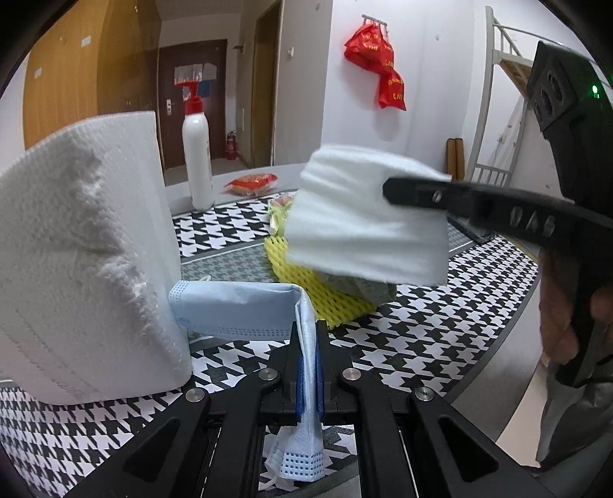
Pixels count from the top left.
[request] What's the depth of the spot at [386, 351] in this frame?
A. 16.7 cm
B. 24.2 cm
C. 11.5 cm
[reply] A
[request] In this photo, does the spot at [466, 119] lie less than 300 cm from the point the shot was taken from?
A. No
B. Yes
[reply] B
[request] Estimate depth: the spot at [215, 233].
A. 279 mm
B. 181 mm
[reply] A
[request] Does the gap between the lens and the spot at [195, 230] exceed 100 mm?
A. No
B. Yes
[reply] B
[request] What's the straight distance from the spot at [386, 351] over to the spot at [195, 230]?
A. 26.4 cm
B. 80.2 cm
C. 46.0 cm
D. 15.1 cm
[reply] A
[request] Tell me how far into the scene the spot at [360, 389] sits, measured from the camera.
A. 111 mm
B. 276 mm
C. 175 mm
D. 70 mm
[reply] D
